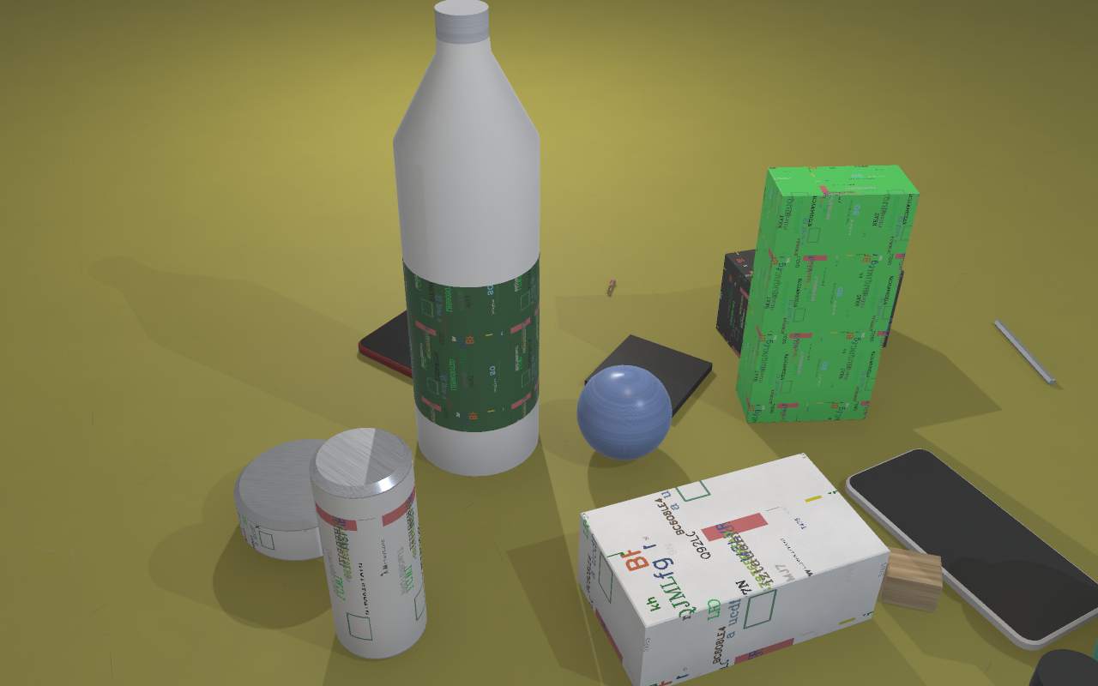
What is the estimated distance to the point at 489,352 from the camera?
65.3cm

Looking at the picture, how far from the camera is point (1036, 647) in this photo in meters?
0.59

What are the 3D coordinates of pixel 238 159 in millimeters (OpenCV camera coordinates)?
(-340, -202, 1122)

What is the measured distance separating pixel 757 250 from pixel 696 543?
9.20 inches

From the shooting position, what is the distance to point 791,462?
2.093ft

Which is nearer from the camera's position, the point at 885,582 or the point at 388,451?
the point at 388,451

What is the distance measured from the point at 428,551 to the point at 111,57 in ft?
3.35

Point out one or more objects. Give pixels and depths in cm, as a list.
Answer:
- phone (978, 548): 65.0 cm
- bottle (470, 252): 60.8 cm

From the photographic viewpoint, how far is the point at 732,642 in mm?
571

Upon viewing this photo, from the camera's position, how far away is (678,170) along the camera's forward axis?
3.642 ft

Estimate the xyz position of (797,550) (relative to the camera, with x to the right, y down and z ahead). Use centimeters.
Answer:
(14.0, 11.7, 57.7)

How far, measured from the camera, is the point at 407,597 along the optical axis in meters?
0.56

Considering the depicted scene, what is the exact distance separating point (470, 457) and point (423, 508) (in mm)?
47

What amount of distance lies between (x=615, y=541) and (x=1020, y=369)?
1.394 ft

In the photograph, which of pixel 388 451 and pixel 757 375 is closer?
pixel 388 451

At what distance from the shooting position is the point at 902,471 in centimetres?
70.8

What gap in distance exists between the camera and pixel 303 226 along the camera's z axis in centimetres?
100.0

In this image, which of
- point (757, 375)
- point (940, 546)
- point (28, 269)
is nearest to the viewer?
point (940, 546)
